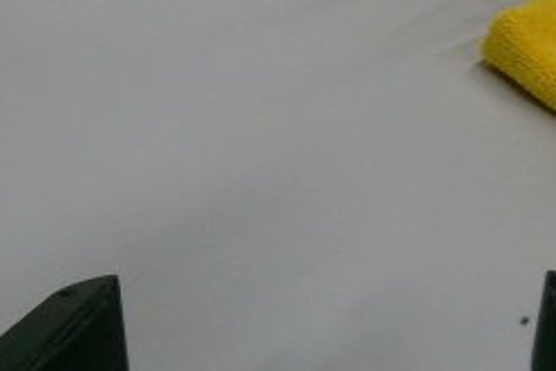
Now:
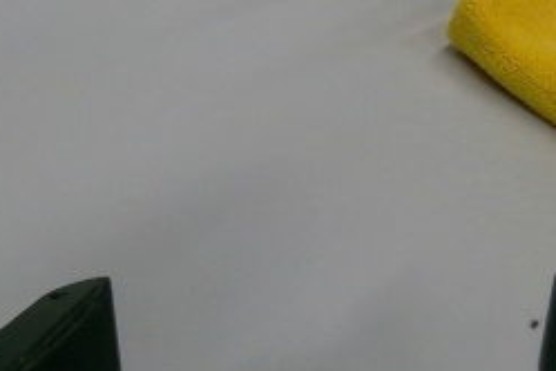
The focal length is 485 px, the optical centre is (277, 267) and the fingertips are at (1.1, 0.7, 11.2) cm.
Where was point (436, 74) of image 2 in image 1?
[470, 88]
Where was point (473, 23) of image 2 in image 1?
[510, 41]
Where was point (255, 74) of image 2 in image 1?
[294, 84]
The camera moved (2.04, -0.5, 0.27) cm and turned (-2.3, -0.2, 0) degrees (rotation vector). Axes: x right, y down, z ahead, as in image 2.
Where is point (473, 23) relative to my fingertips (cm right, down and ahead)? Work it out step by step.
In image 1: (510, 41)
Lens distortion: small
Without the rotation = (510, 41) rotated by (2.3, 0.2, 0) degrees = (517, 16)
Disparity in x = 517 - 473 = 44 px
Pixels from centre = 517 - 277 = 240 px
Depth = (focal length · move right - pixels from centre · move ahead) / disparity = (485 · 2.04 - 240 · 0.27) / 44 = (989.4 - 64.8) / 44 = 924.6 / 44 = 21.0 cm
Right of the camera ≈ 8.6 cm
Down from the camera ≈ -10.7 cm
From the fingertips = (right, down, depth) - fingertips = (8.6, -10.7, 21.0) - (1.1, 0.7, 11.2) = (7.5, -11.4, 9.8) cm
Would closing now pinch that exact spot? no
